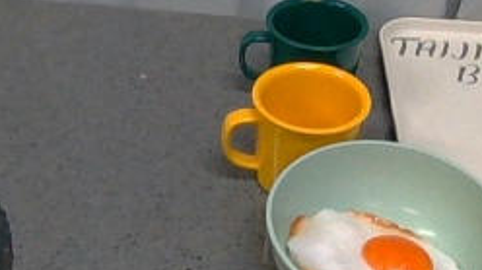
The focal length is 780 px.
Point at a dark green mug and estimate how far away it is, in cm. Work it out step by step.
Location: (308, 28)
Endpoints: (241, 40), (367, 30)
Size in the image = sqrt((367 - 241)**2 + (40 - 30)**2) = 126 px
Physical size ~ 9.4 cm
Distance = focal length * physical size / size in the image = 780 * 9.4 / 126 = 58.2 cm
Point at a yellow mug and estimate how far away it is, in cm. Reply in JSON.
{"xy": [311, 105], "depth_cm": 52.4}
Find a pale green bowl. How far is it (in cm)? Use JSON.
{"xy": [399, 183], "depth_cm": 47.3}
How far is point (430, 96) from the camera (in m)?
0.62
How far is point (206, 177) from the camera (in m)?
0.53
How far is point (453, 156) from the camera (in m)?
0.56
